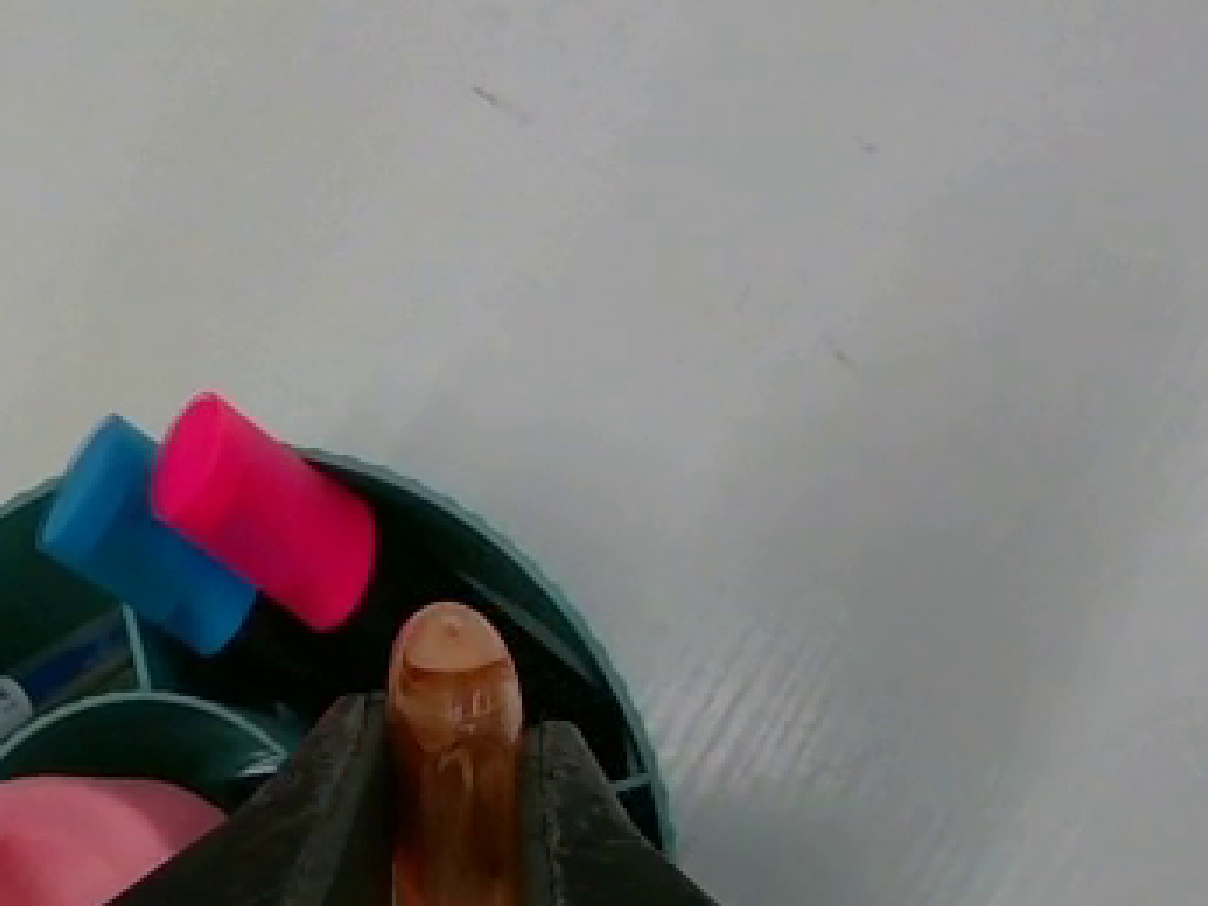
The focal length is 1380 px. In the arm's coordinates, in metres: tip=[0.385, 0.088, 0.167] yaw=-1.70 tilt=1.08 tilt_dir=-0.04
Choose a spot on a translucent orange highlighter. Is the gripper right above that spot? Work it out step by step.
Translucent orange highlighter: pixel (456, 697)
Where the gripper would land: (458, 749)
Gap right in the image: about 0.005 m
Gap up in the image: about 0.003 m
Image right, in the arm's axes = (cos(yaw), sin(yaw)) = (cos(-1.70), sin(-1.70)) = (-0.129, -0.992)
Image up, in the arm's axes = (-sin(yaw), cos(yaw)) = (0.992, -0.129)
Move = gap right * image right + gap up * image up = 0.005 * (-0.129, -0.992) + 0.003 * (0.992, -0.129) = (0.002, -0.005) m
Target = tip + move = (0.385, 0.088) + (0.002, -0.005) = (0.387, 0.083) m
Length of the move = sqrt(0.002^2 + (-0.005)^2) = 0.005 m
Lined up (within 0.02 m)? 0.005 < 0.02, so yes
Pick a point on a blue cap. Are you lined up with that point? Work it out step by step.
Blue cap: pixel (99, 529)
Where the gripper would land: (458, 749)
Gap right in the image: about -0.064 m
Gap up in the image: about 0.036 m
Image right, in the arm's axes = (cos(yaw), sin(yaw)) = (cos(-1.70), sin(-1.70)) = (-0.129, -0.992)
Image up, in the arm's axes = (-sin(yaw), cos(yaw)) = (0.992, -0.129)
Move = gap right * image right + gap up * image up = -0.064 * (-0.129, -0.992) + 0.036 * (0.992, -0.129) = (0.044, 0.059) m
Target = tip + move = (0.385, 0.088) + (0.044, 0.059) = (0.429, 0.147) m
Length of the move = sqrt(0.044^2 + 0.059^2) = 0.074 m
Lined up (within 0.02 m)? 0.074 >= 0.02, so no
